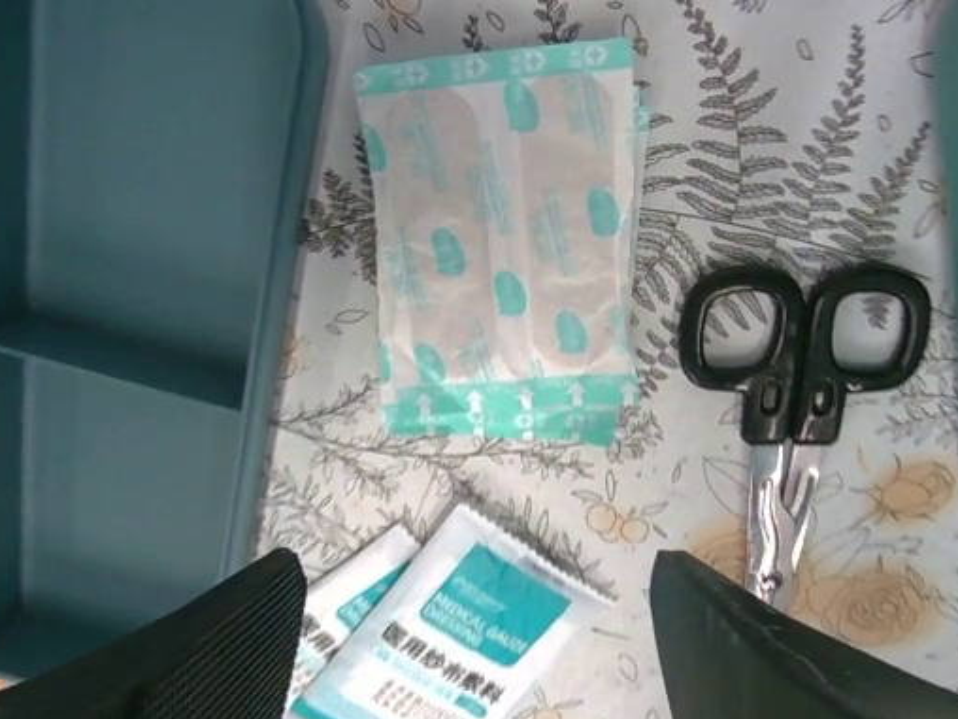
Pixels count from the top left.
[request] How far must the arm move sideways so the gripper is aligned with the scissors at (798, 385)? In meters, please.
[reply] right by 0.084 m
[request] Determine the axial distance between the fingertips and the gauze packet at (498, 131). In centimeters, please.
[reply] 10.3 cm
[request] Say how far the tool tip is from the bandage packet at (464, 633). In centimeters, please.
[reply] 10.7 cm
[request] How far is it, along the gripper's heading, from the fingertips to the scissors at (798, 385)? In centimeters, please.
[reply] 7.1 cm
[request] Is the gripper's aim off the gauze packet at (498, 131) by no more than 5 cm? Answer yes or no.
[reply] yes
